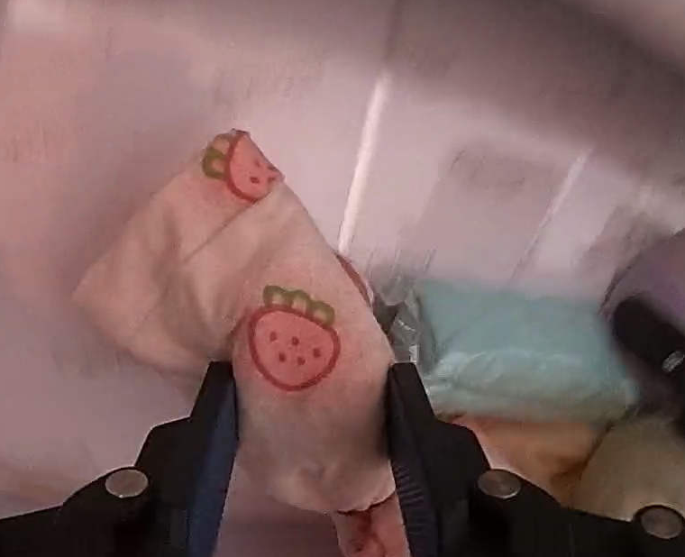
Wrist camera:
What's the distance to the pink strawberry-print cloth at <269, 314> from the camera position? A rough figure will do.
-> 4 in.
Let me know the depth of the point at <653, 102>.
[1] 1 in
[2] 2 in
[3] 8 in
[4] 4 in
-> 3
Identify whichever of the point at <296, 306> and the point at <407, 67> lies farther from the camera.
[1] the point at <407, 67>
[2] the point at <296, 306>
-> 1
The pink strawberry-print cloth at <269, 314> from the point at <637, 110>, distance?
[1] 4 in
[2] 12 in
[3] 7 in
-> 3
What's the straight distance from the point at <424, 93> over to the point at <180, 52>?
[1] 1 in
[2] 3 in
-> 2
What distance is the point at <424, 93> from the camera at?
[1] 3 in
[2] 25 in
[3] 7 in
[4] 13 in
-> 3
